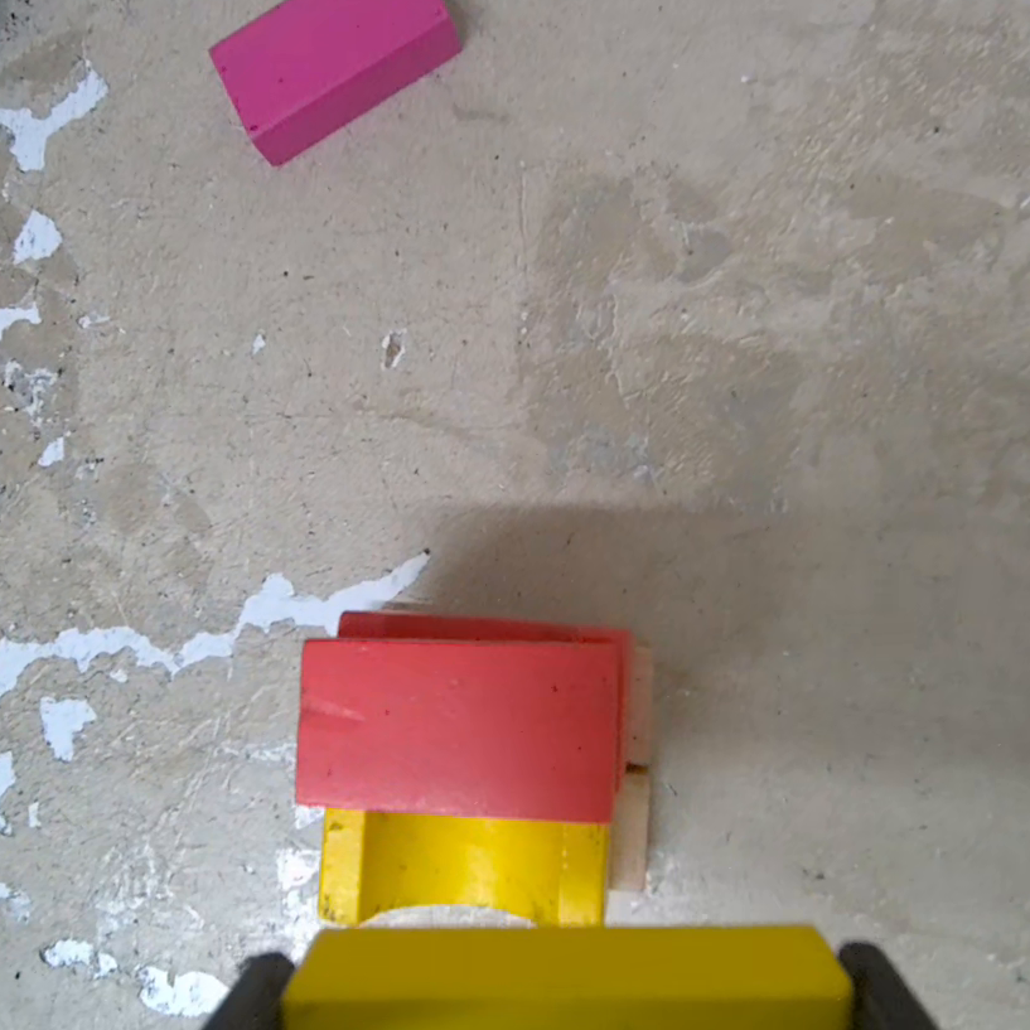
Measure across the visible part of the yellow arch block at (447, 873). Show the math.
True size ≈ 5.7 cm
Edge pixels: (322, 866), (606, 883)
Apparent size = √((606 - 322)² + (883 - 866)²) = 285 px
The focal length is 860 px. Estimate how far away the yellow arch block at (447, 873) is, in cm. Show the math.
Depth = focal length · true size / apparent size = 860 · 5.7 / 285 = 17.2 cm
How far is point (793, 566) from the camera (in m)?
0.21
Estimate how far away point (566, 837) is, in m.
0.17
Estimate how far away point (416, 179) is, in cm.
23.2
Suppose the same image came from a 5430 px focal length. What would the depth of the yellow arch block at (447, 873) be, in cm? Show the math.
Depth = focal length · true size / apparent size = 5430 · 5.7 / 285 = 108.6 cm
